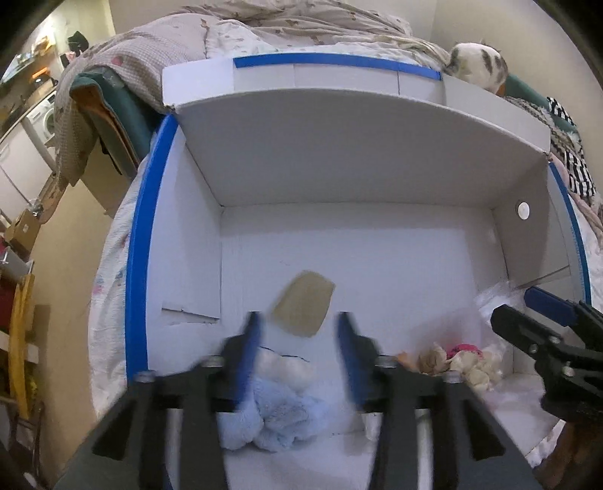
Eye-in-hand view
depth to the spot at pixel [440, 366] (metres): 0.145
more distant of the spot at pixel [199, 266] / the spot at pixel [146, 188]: spot at pixel [199, 266]
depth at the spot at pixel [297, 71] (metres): 0.254
